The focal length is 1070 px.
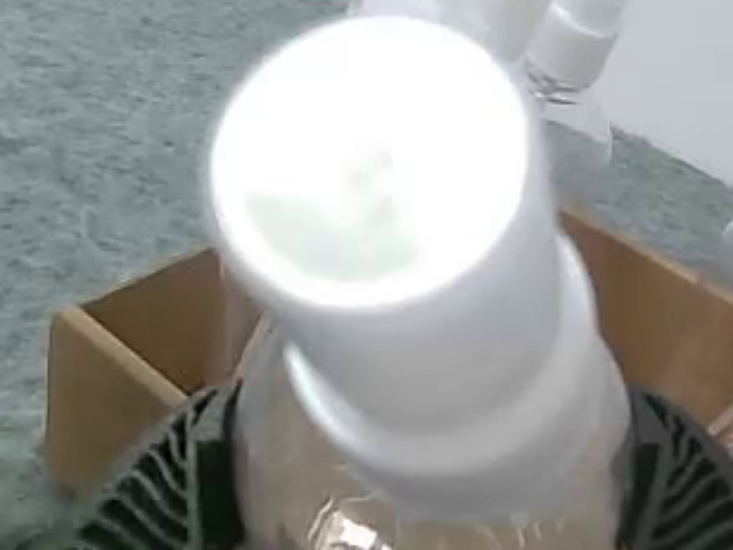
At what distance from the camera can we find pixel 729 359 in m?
0.309

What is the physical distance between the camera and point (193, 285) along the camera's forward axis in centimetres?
30.3

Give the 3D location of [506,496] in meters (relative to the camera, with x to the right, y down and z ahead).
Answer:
(0.014, 0.022, 0.106)

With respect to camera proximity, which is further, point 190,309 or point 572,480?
point 190,309

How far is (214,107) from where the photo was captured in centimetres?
45.1

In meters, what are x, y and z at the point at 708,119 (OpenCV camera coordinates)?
(0.156, -0.071, 0.475)

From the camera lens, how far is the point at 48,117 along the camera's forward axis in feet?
1.387

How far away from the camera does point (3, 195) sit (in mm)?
377

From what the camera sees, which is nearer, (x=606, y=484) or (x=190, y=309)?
(x=606, y=484)

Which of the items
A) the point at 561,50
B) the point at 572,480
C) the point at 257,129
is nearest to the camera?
the point at 257,129

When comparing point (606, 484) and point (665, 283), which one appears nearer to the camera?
point (606, 484)

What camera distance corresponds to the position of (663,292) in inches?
12.40

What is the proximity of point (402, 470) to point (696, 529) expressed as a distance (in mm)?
29

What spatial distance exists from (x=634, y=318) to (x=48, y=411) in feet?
0.551

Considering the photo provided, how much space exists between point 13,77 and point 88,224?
108 millimetres

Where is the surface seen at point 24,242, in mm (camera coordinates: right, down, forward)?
(-109, -11, 359)

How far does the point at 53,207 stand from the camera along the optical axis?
1.234ft

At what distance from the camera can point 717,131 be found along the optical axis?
1.555 ft

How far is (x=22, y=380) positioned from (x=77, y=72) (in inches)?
7.33

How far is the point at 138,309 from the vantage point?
283 mm

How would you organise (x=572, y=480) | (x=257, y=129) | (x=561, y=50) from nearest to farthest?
(x=257, y=129) → (x=572, y=480) → (x=561, y=50)

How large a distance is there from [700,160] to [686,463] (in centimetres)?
39.7

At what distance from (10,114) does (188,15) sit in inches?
5.09
